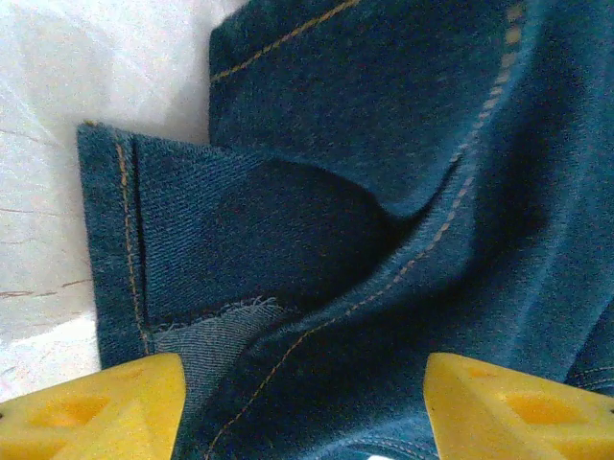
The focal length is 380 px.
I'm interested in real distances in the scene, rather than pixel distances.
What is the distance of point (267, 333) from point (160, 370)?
5.1cm

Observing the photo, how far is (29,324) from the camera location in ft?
0.32

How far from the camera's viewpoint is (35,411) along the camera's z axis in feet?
0.21

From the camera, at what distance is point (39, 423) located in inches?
2.50

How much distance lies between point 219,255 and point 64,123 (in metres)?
0.05

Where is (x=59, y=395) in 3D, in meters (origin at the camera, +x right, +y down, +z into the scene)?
(-0.045, 0.031, 0.069)

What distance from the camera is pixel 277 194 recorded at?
0.11 m

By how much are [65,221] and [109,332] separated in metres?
0.03

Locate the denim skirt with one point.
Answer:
(384, 192)

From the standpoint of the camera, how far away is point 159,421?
7.9cm

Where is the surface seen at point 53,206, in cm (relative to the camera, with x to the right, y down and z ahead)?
(-6.1, -0.6, 9.2)

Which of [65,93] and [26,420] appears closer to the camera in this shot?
[26,420]

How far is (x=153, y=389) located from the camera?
75 mm

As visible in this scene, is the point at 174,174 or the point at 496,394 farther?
the point at 174,174

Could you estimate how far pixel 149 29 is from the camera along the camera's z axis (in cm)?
9.0

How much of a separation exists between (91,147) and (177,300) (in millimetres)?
46

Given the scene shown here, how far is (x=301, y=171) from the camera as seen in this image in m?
0.11
